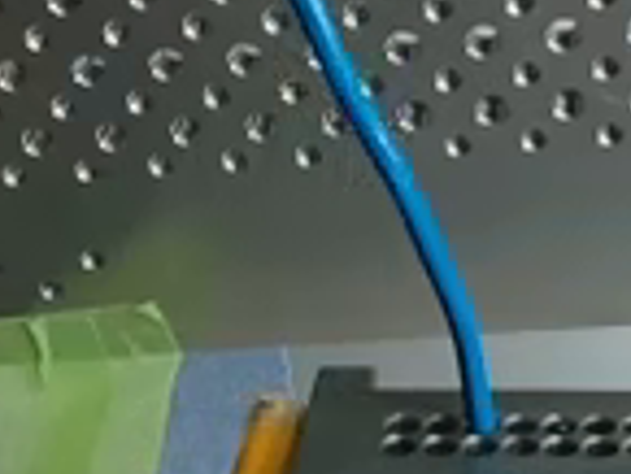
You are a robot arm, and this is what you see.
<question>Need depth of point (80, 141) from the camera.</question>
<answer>Roughly 358 mm</answer>
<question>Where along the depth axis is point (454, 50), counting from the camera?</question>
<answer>Roughly 324 mm</answer>
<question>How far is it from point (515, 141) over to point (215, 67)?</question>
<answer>Roughly 79 mm</answer>
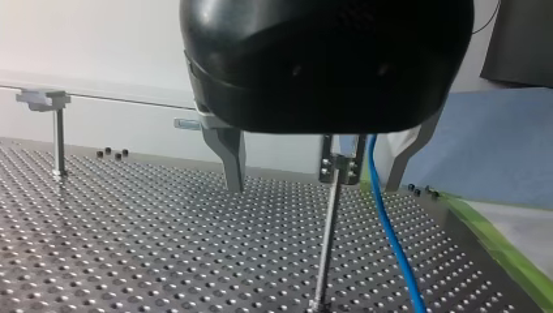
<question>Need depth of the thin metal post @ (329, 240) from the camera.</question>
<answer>Roughly 300 mm</answer>
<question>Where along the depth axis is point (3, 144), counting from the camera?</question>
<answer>Roughly 652 mm</answer>
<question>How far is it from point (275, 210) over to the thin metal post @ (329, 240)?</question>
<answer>Roughly 215 mm</answer>
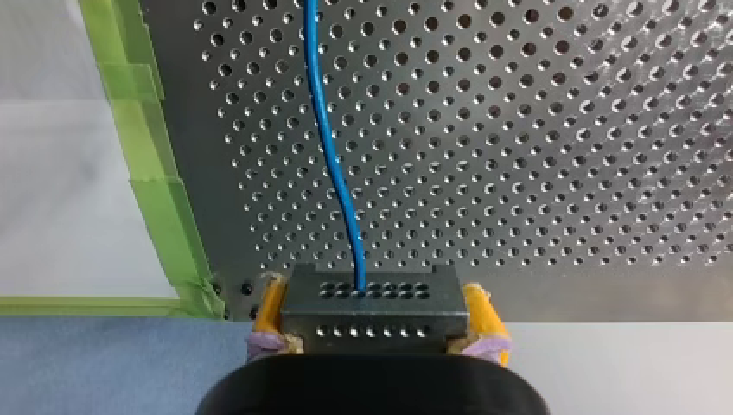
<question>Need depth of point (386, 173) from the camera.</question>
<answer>Roughly 388 mm</answer>
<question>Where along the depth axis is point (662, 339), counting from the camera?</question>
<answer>Roughly 521 mm</answer>
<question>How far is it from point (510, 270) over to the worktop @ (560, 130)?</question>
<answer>Roughly 125 mm</answer>
